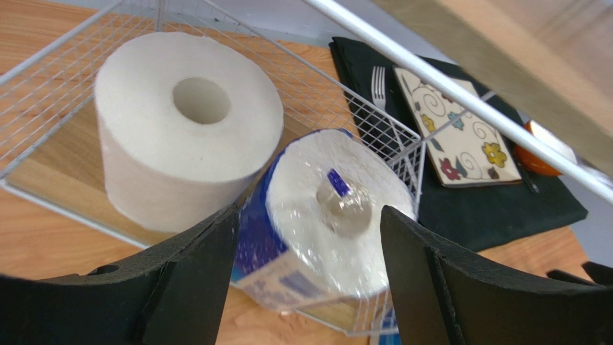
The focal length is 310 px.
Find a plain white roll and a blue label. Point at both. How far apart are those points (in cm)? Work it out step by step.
Plain white roll: at (187, 122), depth ≈ 17.8 cm
Blue label: at (338, 183), depth ≈ 19.6 cm
Gap across the image ≈ 9.5 cm
Depth gap = 19.6 - 17.8 = 1.8 cm
Distance = √(gap across the image² + depth gap²) = √(9.5² + 1.8²) = 9.7 cm
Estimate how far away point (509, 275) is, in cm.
7.3
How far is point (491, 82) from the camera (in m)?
0.07
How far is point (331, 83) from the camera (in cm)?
43.6
